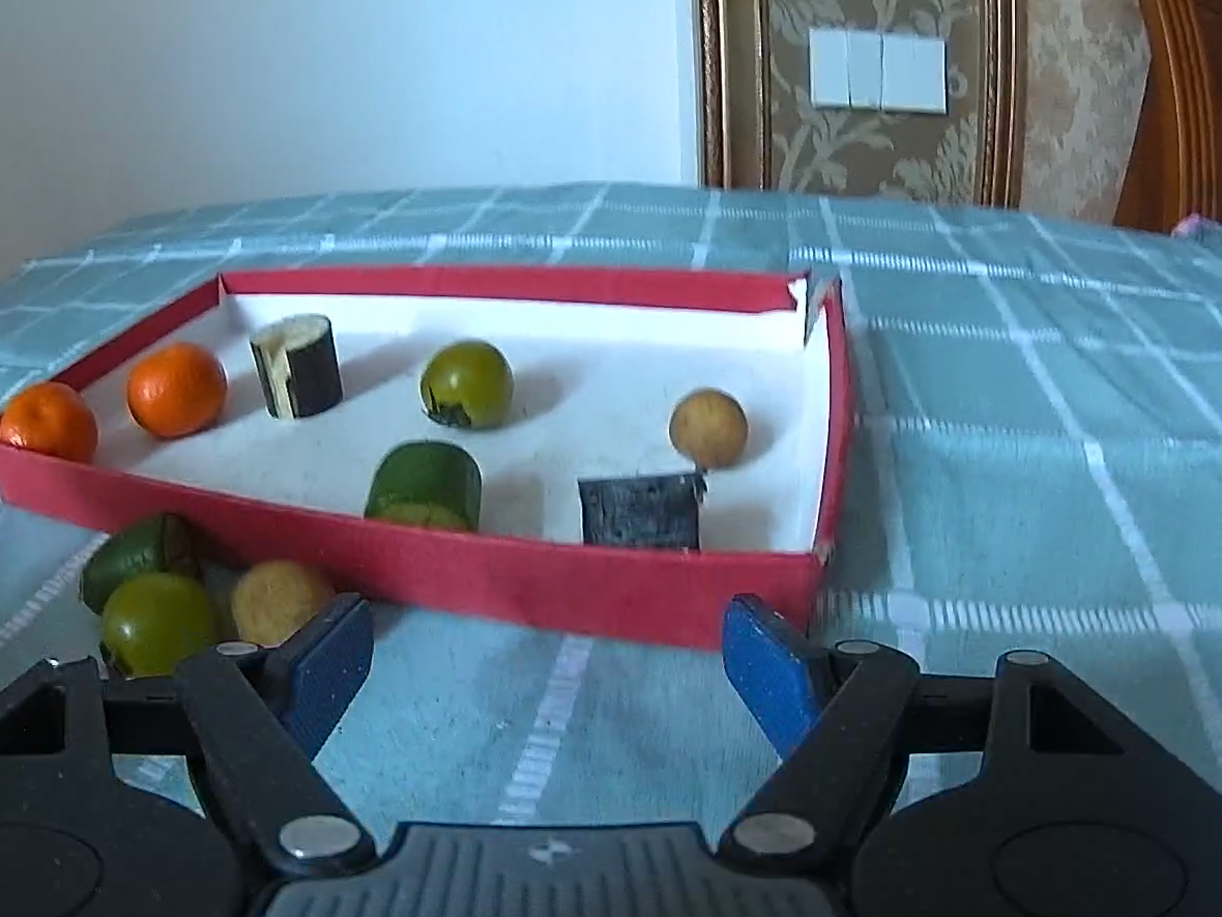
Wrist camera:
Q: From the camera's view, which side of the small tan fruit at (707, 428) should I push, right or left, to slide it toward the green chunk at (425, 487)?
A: right
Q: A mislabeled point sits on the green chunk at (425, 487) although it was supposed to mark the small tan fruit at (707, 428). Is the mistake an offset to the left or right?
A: left
